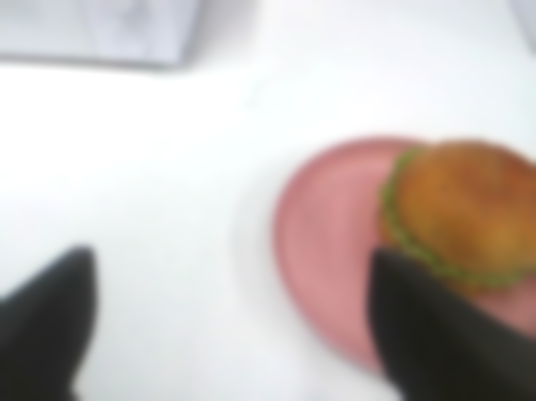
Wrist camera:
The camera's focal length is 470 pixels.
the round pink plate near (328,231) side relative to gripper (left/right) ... Right
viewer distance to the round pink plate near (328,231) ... 39 centimetres
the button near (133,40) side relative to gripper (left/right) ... Left
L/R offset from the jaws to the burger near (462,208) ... Right 15 centimetres
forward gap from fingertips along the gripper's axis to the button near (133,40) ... 42 centimetres
